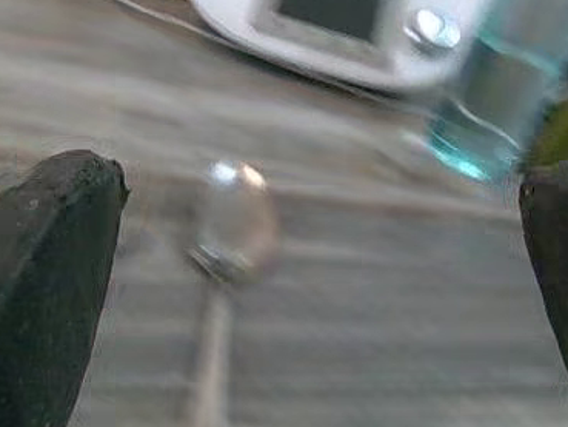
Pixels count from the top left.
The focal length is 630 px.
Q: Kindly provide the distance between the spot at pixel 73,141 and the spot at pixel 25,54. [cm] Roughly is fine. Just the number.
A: 12
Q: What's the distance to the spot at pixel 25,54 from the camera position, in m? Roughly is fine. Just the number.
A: 0.41
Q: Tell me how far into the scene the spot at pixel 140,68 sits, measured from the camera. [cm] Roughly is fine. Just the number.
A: 45
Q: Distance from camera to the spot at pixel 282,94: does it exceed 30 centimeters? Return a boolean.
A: true
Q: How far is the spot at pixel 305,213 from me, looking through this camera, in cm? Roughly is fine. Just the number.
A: 35
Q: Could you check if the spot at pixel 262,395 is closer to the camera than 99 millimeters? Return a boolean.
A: false
